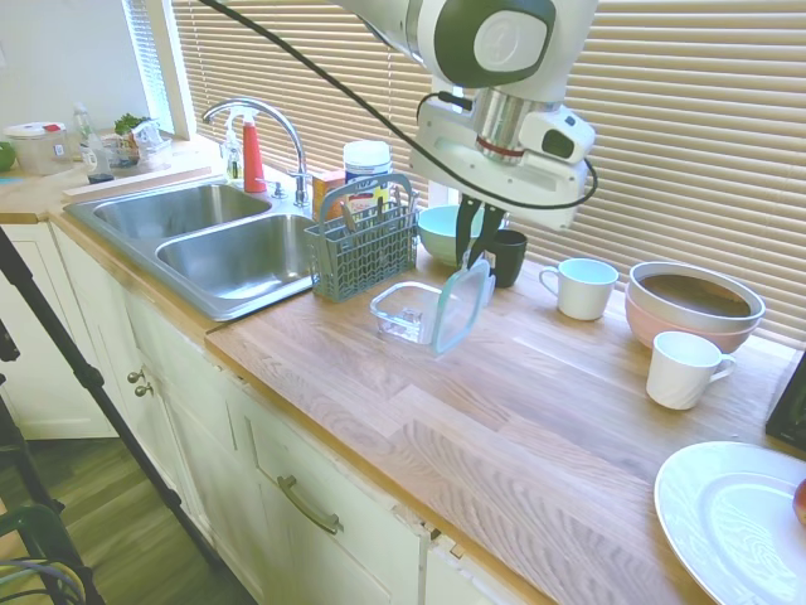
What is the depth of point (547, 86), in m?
0.449
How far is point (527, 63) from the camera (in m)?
0.404
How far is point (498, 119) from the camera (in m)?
0.471
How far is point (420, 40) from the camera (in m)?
0.398
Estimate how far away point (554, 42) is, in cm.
42.2
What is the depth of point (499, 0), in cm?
36.0
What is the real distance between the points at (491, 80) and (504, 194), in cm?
14.9
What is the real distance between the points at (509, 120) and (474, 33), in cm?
11.3
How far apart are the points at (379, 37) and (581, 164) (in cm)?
23.4
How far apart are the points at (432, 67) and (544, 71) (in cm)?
10.7
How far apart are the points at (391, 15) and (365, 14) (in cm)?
3.8
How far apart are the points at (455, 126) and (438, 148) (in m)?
0.031
